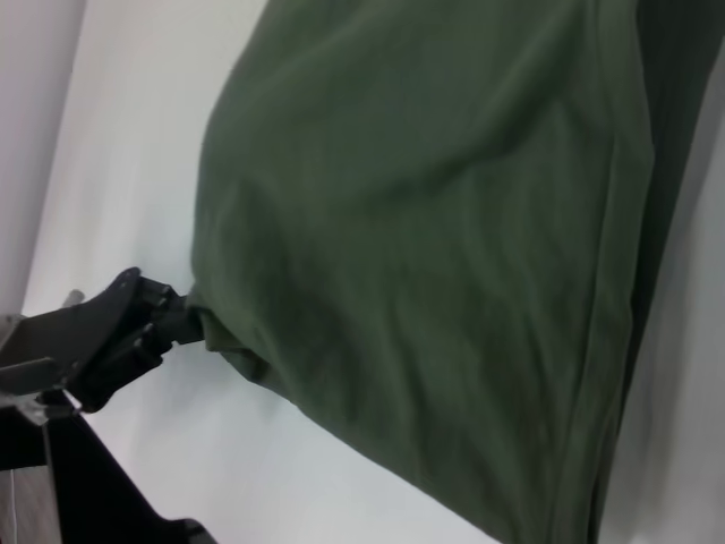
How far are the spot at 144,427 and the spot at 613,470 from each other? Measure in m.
0.367 metres
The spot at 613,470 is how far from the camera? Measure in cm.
22.9 centimetres
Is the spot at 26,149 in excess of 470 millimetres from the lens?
Yes
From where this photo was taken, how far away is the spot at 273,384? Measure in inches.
14.3 inches
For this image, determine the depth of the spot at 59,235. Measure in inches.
27.4 inches
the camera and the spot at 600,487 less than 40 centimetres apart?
Yes
